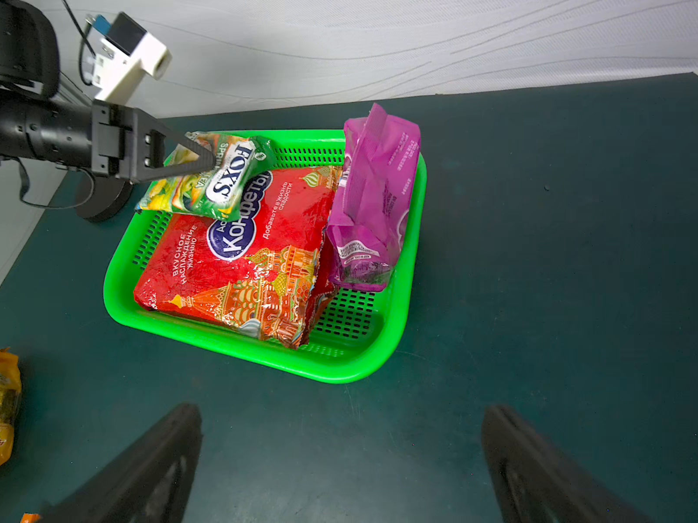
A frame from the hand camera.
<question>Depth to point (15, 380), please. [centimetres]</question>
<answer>43.2 cm</answer>
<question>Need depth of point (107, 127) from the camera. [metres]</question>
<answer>0.253 m</answer>
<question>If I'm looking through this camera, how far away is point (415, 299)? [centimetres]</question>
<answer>37.3 cm</answer>
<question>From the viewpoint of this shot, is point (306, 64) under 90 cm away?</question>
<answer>yes</answer>
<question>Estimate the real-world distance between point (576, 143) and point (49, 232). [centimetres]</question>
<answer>94.5 cm</answer>
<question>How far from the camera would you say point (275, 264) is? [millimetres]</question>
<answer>330 mm</answer>
